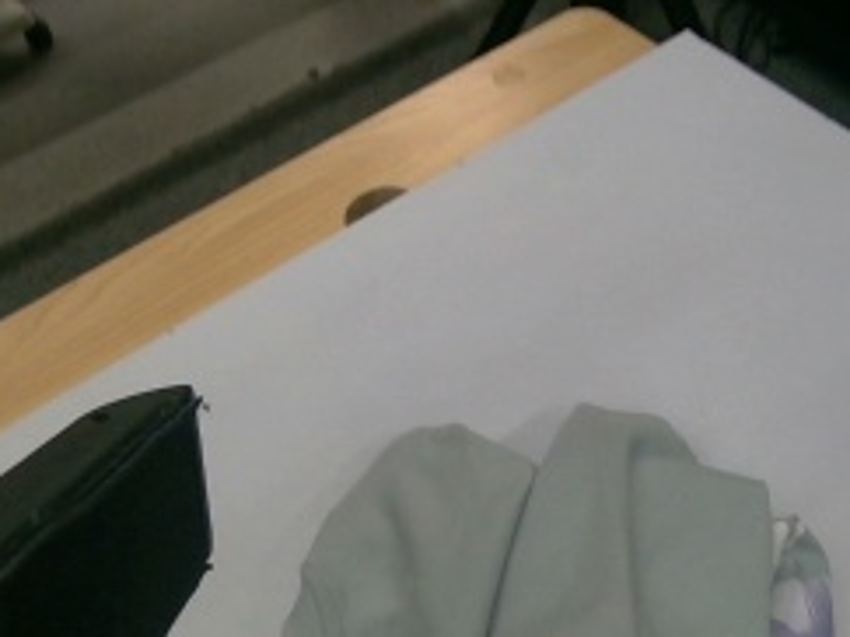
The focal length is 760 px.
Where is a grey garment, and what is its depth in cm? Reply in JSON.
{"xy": [557, 621], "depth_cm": 24.4}
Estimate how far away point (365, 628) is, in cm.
28.2
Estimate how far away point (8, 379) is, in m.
0.428
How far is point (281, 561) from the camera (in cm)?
34.1
